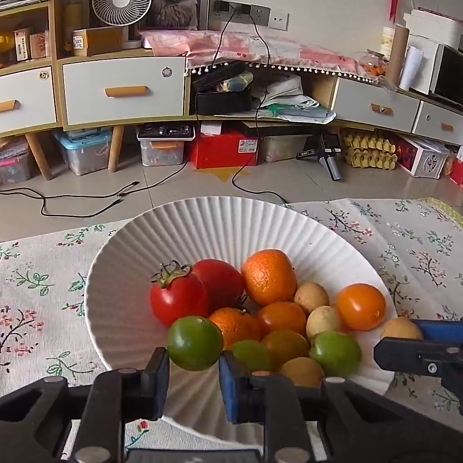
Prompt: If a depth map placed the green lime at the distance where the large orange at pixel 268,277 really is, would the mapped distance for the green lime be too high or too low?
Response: too high

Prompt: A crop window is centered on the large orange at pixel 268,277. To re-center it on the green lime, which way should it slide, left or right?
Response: left

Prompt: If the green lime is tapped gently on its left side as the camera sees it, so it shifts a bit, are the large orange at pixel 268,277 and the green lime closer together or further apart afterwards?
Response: closer together

